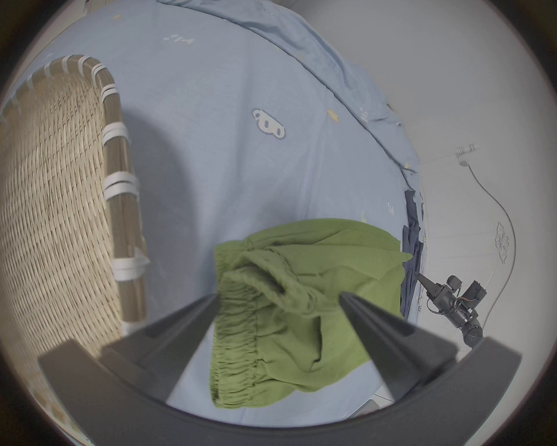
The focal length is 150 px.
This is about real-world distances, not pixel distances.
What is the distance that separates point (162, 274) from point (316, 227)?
0.17 metres

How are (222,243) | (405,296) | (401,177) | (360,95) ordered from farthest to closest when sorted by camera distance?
(401,177) → (405,296) → (360,95) → (222,243)

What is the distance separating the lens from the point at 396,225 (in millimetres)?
404

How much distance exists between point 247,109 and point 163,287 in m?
0.21

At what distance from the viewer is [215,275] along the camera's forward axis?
0.12 m

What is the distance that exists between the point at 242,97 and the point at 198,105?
62 millimetres

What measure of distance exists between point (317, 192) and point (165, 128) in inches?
7.72

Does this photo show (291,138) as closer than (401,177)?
Yes

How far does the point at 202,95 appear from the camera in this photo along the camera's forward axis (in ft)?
0.42

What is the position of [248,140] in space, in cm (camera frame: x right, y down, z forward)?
(-3.4, -9.4, 15.5)

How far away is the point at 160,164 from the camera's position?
10.5 centimetres

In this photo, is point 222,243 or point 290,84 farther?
point 290,84

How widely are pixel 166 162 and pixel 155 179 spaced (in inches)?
0.73

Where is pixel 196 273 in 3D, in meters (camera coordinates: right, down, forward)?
(-0.069, 0.042, 0.114)

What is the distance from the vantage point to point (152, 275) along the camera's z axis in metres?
0.09

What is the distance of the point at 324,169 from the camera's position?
221 millimetres

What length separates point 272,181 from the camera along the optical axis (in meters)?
0.17

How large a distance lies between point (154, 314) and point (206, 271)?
0.06 metres

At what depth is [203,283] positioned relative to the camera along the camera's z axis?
0.378 feet

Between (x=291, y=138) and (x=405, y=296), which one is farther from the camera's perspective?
(x=405, y=296)

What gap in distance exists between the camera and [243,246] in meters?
0.13

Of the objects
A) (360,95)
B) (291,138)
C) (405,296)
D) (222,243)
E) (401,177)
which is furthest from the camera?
(401,177)

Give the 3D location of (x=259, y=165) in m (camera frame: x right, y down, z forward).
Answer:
(-0.021, -0.064, 0.159)
